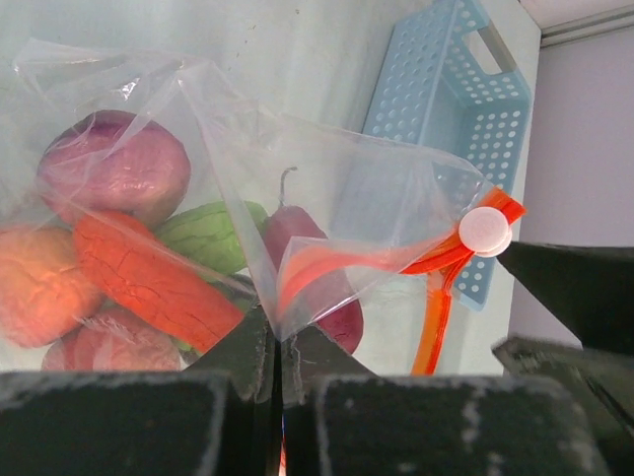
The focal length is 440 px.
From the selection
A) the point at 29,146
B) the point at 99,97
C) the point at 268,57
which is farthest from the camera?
the point at 268,57

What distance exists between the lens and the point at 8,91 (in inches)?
9.54

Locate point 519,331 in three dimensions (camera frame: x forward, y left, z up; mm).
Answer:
(849, -381, -176)

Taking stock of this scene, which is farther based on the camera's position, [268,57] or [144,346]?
[268,57]

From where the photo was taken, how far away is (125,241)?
22.0cm

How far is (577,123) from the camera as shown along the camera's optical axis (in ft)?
2.718

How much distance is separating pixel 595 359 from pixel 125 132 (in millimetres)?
240

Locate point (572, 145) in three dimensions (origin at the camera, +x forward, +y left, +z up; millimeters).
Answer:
(829, -465, 169)

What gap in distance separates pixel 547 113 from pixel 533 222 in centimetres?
21.2

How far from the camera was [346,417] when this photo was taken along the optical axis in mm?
33

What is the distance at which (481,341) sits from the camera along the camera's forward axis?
72.4 centimetres

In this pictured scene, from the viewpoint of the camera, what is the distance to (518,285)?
85.9cm

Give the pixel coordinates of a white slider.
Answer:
[485, 230]

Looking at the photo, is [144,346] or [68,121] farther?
[68,121]

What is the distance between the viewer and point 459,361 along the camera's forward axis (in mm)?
674

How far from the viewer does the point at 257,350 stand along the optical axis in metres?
0.089

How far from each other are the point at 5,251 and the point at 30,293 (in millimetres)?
26

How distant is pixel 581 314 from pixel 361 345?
26.4cm
